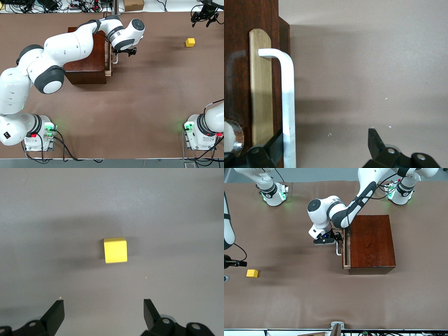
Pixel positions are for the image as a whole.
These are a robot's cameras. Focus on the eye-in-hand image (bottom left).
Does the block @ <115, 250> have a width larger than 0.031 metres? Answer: yes
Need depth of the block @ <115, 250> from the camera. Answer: 298 millimetres
